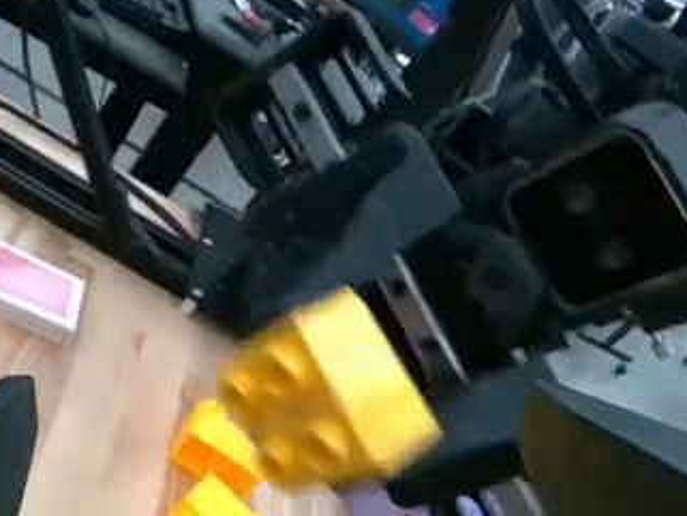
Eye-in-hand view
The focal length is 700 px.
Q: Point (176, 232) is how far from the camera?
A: About 0.738 m.
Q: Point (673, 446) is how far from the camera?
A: About 0.089 m.
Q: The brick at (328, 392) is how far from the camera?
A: About 0.136 m.
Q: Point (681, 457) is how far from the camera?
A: About 0.085 m.
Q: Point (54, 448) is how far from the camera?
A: About 0.425 m.
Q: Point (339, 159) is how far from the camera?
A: About 0.217 m.
